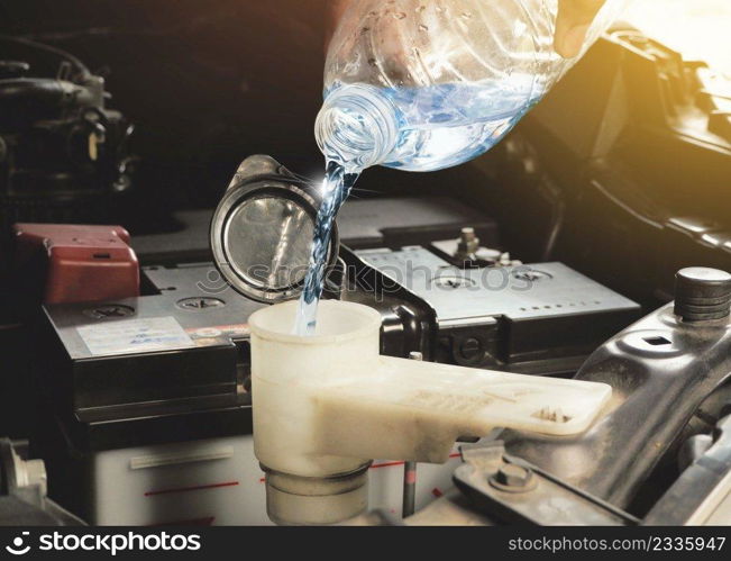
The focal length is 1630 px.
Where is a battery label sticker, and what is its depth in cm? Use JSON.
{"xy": [135, 336], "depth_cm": 71.5}
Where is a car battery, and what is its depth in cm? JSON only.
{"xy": [164, 408], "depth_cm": 69.6}
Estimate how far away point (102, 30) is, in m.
0.957
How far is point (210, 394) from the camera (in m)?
0.707
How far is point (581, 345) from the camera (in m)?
0.775
